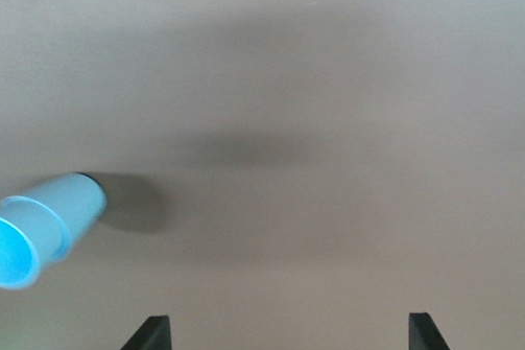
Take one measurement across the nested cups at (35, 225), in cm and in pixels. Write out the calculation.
True size ≈ 7.7 cm
Edge pixels: (12, 196), (62, 258)
Size in pixels = √((62 − 12)² + (258 − 196)²) = 80 px
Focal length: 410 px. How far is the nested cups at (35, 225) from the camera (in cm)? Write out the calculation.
Depth = focal length × true size / size in pixels = 410 × 7.7 / 80 = 39.5 cm
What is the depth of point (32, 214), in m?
0.379
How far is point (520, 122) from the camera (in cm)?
39.1
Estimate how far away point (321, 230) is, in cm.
46.9
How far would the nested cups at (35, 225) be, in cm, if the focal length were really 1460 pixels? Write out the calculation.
Depth = focal length × true size / size in pixels = 1460 × 7.7 / 80 = 140.5 cm
